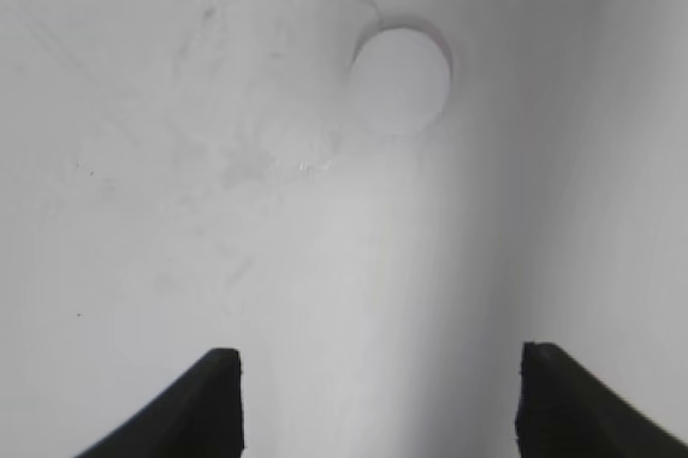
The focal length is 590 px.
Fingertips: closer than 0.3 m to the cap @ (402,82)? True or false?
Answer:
true
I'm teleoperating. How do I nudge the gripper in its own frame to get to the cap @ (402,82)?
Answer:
right by 0.011 m / up by 0.043 m / forward by 0.139 m
